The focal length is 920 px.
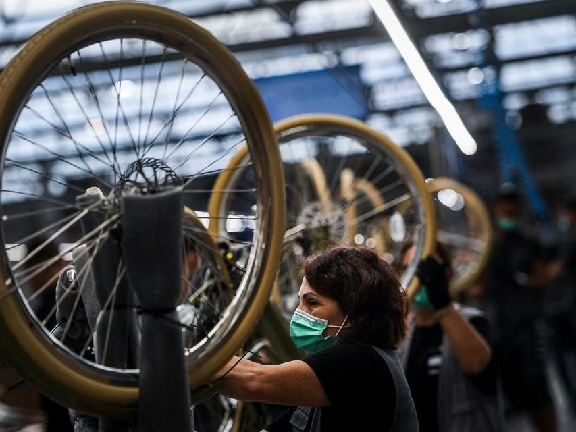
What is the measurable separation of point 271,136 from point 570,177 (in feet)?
79.4

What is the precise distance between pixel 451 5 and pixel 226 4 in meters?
3.12

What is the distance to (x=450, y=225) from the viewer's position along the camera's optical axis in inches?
456

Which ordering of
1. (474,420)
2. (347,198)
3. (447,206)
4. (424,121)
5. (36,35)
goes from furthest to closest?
1. (424,121)
2. (447,206)
3. (347,198)
4. (474,420)
5. (36,35)

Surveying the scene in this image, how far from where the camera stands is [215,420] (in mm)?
3288

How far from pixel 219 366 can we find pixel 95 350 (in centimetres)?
25

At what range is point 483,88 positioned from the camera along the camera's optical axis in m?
13.4

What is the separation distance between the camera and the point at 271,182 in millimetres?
2033

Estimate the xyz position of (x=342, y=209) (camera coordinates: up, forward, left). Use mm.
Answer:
(28, 4079, -241)

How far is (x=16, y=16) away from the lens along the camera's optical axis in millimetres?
10813

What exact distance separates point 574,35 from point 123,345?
667 inches

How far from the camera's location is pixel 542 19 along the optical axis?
41.1 feet

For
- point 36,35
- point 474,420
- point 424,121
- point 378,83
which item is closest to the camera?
point 36,35

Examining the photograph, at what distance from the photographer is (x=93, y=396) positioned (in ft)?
5.45

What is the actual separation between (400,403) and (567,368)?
739 centimetres

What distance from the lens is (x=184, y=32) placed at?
1.85 metres

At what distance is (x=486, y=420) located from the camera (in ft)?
11.4

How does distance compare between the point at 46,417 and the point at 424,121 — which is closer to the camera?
the point at 46,417

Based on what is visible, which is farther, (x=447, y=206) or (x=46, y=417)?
(x=447, y=206)

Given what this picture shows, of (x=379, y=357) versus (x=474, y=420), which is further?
(x=474, y=420)

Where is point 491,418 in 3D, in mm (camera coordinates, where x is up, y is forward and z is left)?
(-761, 3470, -765)

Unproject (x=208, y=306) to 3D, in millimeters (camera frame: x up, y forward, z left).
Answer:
(-296, 3009, 259)

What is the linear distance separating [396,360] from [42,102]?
52.6 ft
